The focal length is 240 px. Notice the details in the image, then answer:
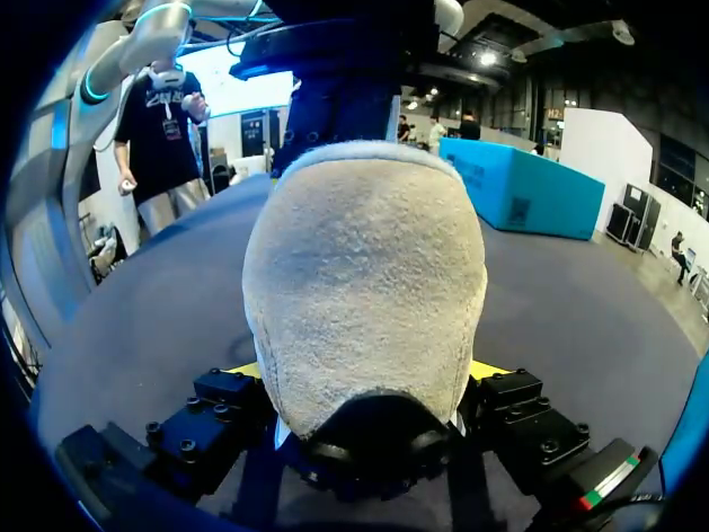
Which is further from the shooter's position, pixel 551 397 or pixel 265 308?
pixel 551 397

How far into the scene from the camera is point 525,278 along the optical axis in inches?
8.59

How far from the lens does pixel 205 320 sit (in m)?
0.170

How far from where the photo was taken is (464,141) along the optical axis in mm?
421

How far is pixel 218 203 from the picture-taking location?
500 mm

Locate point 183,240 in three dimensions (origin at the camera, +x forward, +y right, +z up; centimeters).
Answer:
(31.7, -28.5, 4.4)

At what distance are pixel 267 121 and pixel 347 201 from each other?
4.572m

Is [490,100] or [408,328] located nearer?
[408,328]

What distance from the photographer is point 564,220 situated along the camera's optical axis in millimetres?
316

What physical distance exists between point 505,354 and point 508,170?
0.952 feet

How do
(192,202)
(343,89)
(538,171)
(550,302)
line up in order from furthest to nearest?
(192,202), (538,171), (550,302), (343,89)

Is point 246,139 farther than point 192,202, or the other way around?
point 246,139

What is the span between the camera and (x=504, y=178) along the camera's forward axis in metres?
0.302

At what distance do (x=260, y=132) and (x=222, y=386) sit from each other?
5.460 metres

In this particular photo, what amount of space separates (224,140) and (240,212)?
15.285 feet

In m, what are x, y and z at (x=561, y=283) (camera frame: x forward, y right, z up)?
(0.207, 0.251, -0.019)

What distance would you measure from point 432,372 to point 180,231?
1.523ft

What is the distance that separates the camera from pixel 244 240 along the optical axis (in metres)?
0.303

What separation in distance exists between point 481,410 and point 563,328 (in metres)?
0.168

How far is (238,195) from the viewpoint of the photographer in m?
0.549

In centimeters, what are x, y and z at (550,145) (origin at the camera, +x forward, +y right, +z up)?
(403.0, 507.5, 325.4)

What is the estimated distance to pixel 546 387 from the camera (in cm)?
10.6

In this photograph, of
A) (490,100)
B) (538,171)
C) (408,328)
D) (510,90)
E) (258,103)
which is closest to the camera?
(408,328)
